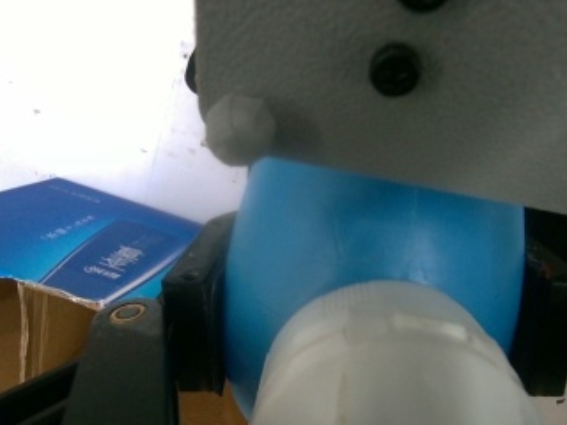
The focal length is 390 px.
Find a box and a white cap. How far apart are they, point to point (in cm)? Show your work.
Box: at (55, 248), depth: about 25.6 cm
White cap: at (387, 358), depth: about 5.0 cm
Gap across the image: about 18.4 cm
Depth gap = 25.6 - 5.0 = 20.6 cm
Total distance = sqrt(gap across the image^2 + depth gap^2) = sqrt(18.4^2 + 20.6^2) = 27.6 cm
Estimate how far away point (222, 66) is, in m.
0.045
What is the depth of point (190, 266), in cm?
7.7
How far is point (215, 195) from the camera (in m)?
0.366
